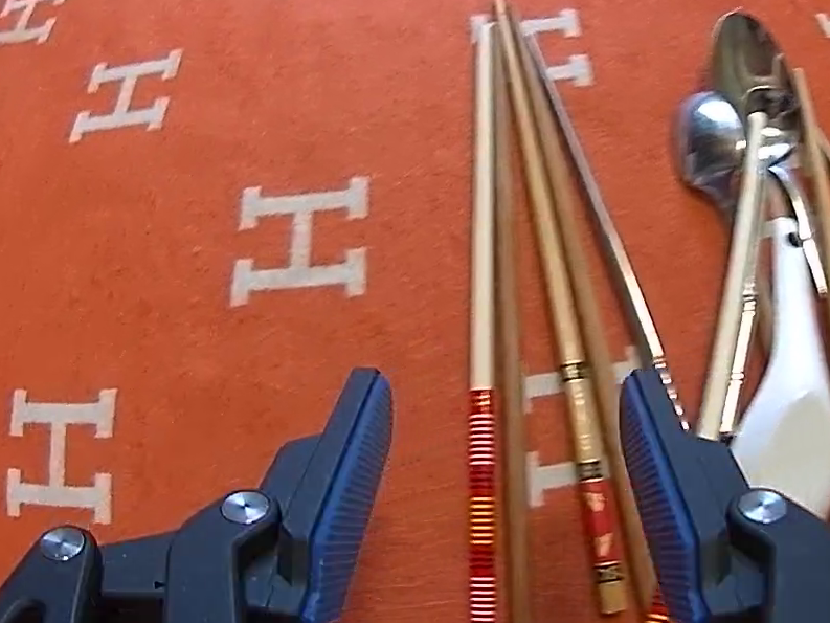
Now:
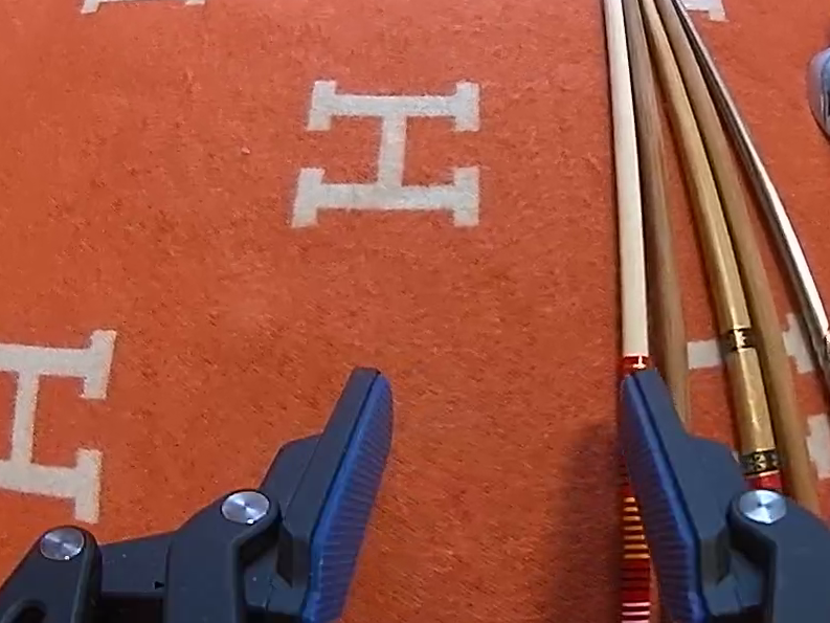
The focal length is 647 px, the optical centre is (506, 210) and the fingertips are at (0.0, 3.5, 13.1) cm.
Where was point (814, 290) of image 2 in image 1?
[650, 324]
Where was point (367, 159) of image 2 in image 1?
[284, 248]
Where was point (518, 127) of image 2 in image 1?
[398, 210]
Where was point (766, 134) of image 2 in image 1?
[620, 187]
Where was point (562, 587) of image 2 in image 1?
[428, 564]
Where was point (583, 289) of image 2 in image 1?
[445, 337]
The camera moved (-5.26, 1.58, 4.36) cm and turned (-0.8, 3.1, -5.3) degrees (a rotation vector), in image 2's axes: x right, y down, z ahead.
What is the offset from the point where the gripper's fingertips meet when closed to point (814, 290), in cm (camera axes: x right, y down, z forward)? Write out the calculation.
Same point in image 1: (650, 324)
Lens distortion: too large to triangulate
Depth: about 16.1 cm
Right of the camera: about 8.4 cm
Down from the camera: about 2.2 cm
Offset = (right, down, depth) - fingertips = (8.4, 2.2, 16.1) - (0.0, 3.5, 13.1) = (8.4, -1.3, 3.0) cm
Between the fingers? no
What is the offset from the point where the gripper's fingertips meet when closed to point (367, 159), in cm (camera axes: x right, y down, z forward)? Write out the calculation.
Same point in image 1: (284, 248)
Lens distortion: too large to triangulate
Depth: about 16.4 cm
Right of the camera = (x - centre x) * depth / focal length = (367 - 506) * 16.4 / 647 = -3.5 cm
Down from the camera = (y - centre y) * depth / focal length = (159 - 210) * 16.4 / 647 = -1.3 cm
Offset = (right, down, depth) - fingertips = (-3.5, -1.3, 16.4) - (0.0, 3.5, 13.1) = (-3.5, -4.8, 3.3) cm
Between the fingers? no
